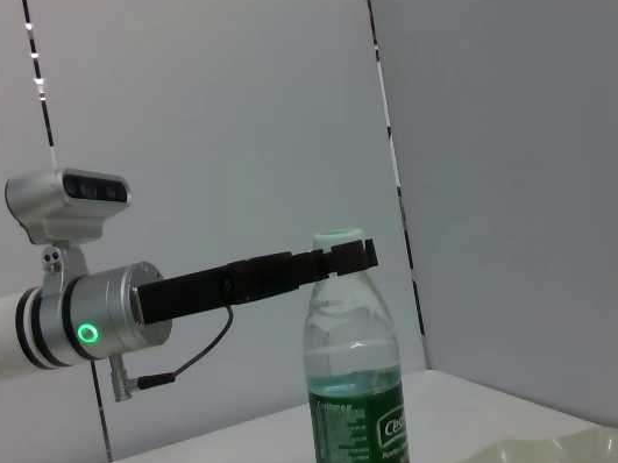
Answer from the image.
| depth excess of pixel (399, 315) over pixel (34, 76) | 14.7 centimeters. |
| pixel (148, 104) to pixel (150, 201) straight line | 11.2 centimeters. |
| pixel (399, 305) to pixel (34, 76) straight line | 51.5 centimeters. |
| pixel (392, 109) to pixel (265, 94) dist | 16.7 centimeters. |
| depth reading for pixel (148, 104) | 81.1 centimeters. |
